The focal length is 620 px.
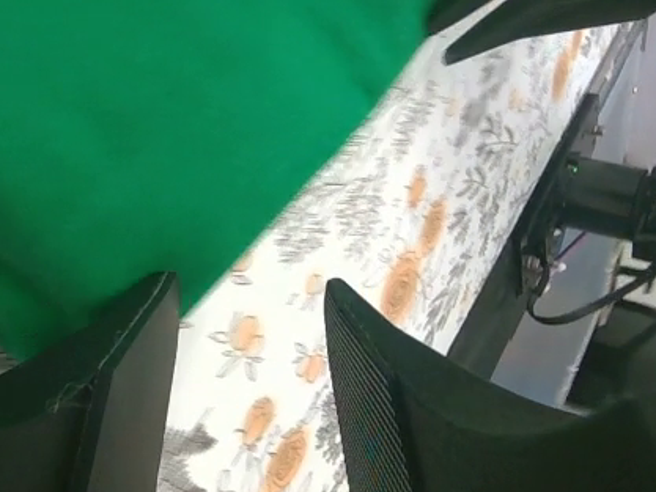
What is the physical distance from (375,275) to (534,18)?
13.4cm

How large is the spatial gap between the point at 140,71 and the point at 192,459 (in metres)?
0.136

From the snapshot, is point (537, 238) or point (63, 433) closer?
point (63, 433)

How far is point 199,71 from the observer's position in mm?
156

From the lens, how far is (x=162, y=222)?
0.523 ft

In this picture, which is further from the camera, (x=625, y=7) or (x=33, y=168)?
(x=625, y=7)

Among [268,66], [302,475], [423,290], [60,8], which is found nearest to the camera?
[60,8]

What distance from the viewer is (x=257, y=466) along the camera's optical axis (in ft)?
0.823

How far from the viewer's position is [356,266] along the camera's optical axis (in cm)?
27.8

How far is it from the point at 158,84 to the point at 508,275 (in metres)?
0.407

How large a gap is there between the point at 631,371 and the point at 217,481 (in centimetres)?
249.6

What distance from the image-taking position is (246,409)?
0.233 meters

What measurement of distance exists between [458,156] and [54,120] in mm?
261

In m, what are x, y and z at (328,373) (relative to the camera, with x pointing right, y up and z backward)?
(-0.001, -0.057, -0.282)

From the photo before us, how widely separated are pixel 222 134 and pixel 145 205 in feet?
0.101

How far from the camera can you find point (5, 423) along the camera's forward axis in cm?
5.9

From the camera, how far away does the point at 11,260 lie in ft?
0.411

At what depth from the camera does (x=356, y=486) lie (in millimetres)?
101

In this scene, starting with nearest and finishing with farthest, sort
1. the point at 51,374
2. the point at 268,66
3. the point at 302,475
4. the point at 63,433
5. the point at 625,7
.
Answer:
the point at 63,433, the point at 51,374, the point at 268,66, the point at 625,7, the point at 302,475

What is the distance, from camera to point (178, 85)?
0.152 m

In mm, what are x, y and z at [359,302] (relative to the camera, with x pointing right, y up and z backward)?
(6, -11, -122)

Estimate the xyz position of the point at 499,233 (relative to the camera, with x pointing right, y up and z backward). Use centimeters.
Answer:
(12.0, 0.9, -45.5)

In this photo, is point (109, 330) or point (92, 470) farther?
point (109, 330)
